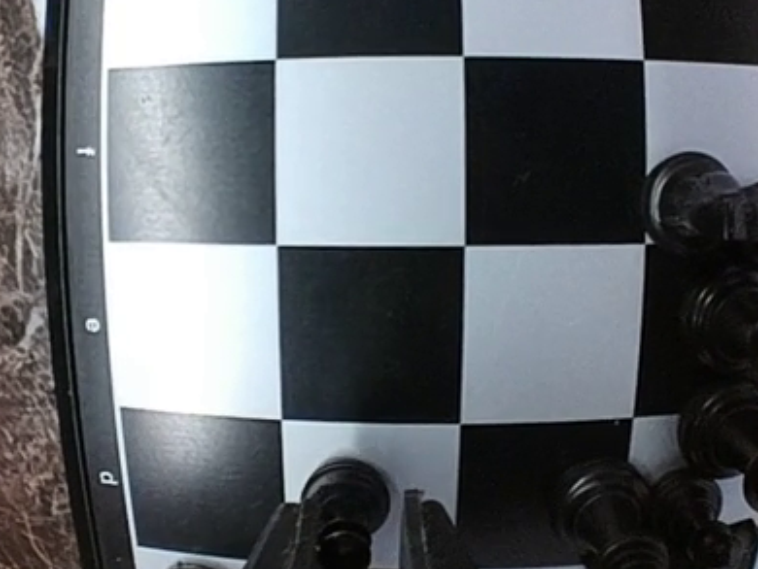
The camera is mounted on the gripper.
**Question:** how far is the board near (381, 53) in front of gripper along the direction its pointing
Answer in meters. Just the number.
**Answer:** 0.05

**Question:** I'm the arm. In my wrist camera, how far is the board near (381, 53) above or below where I'm pointing? Answer in meters. Just the number. Positive means down.
**Answer:** -0.06

